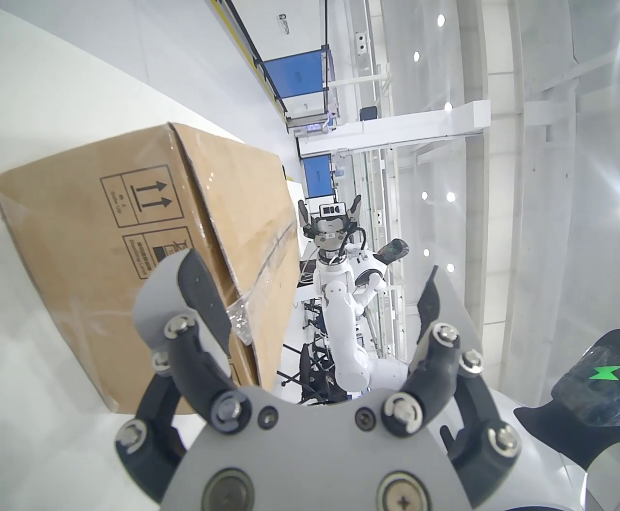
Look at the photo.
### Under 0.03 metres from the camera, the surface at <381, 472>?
no

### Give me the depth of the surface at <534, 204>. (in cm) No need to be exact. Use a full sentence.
The surface at <534, 204> has a depth from the camera of 386 centimetres.

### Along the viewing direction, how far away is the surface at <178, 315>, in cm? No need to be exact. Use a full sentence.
The range from the camera to the surface at <178, 315> is 8 centimetres.

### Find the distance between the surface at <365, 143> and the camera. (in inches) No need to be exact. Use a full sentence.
From the viewpoint of this photo, the surface at <365, 143> is 215 inches away.

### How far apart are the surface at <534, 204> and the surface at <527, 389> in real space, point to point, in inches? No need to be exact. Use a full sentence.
The surface at <527, 389> lies at a distance from the surface at <534, 204> of about 143 inches.

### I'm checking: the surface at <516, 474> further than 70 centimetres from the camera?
no

